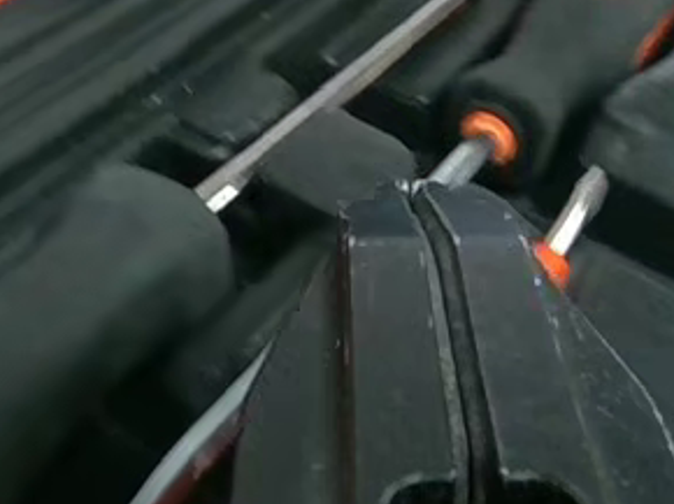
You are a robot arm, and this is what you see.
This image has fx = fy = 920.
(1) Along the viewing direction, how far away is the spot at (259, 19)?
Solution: Around 15.1 centimeters
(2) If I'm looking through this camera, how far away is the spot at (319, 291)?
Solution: Around 8.0 centimeters
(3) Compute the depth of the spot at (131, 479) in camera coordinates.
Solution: Around 11.0 centimeters
